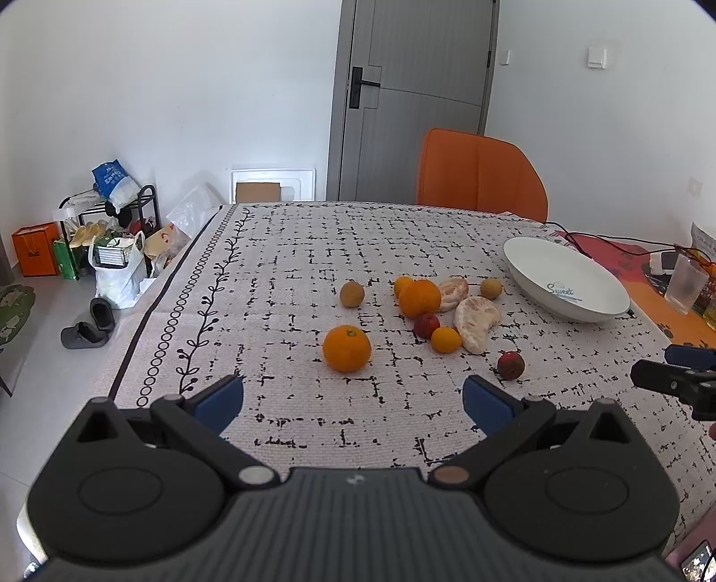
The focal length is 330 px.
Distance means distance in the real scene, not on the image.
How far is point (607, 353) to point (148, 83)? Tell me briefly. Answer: Somewhere around 2.09 meters.
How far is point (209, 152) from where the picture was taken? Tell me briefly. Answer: Somewhere near 1.55 meters.
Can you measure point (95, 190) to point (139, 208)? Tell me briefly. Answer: approx 0.35 meters
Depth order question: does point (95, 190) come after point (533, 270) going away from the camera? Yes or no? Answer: yes
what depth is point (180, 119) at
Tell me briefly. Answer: Somewhere near 1.42 meters.
